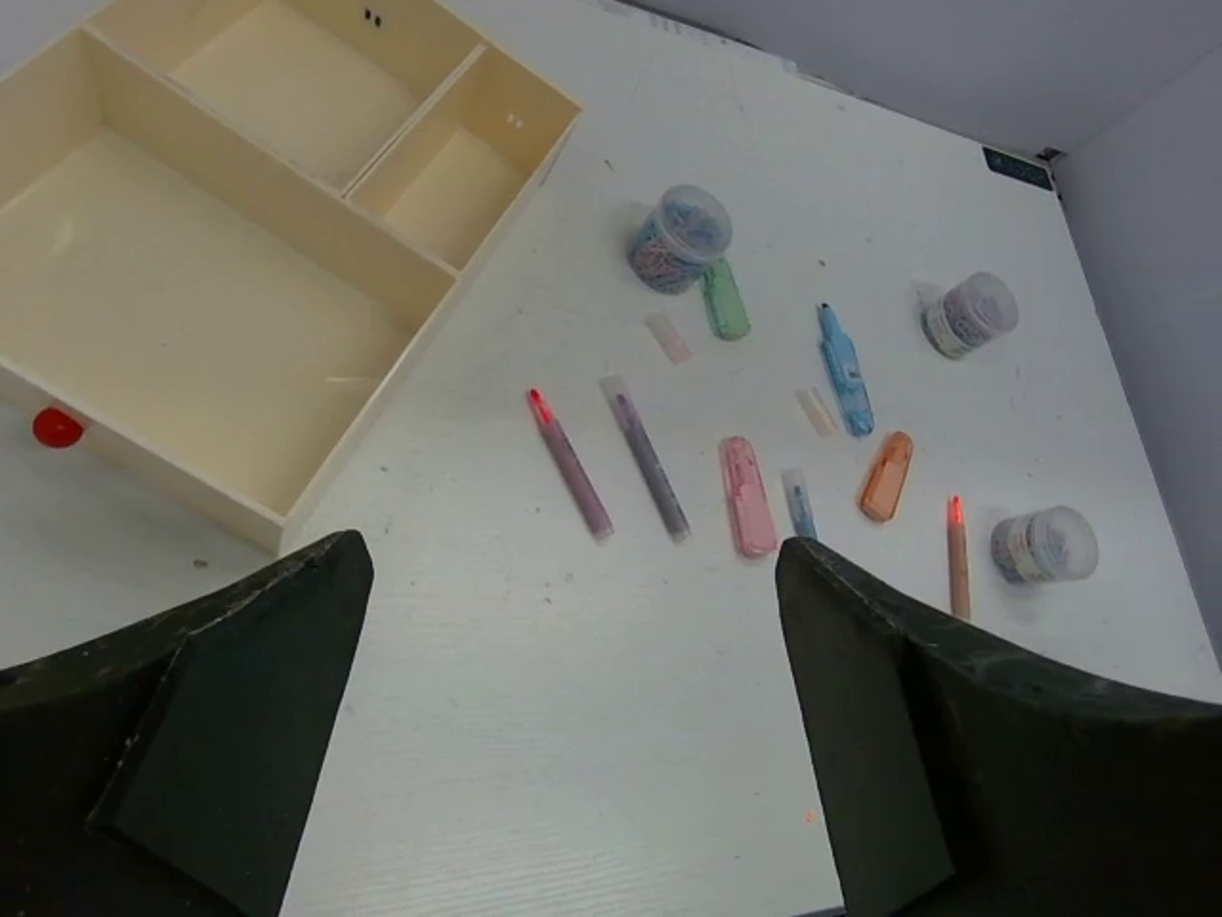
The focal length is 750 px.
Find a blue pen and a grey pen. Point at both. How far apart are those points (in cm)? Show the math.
Blue pen: pixel (837, 344), depth: about 60.4 cm
Grey pen: pixel (613, 386), depth: about 51.3 cm
Gap across the image: about 18.7 cm
Depth gap = 60.4 - 51.3 = 9.1 cm
Straight-line distance = sqrt(gap across the image^2 + depth gap^2) = sqrt(18.7^2 + 9.1^2) = 20.8 cm
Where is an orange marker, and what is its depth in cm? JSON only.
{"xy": [957, 533], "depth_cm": 59.8}
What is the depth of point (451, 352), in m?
0.472
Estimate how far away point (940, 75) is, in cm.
78.5
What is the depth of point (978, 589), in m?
0.593
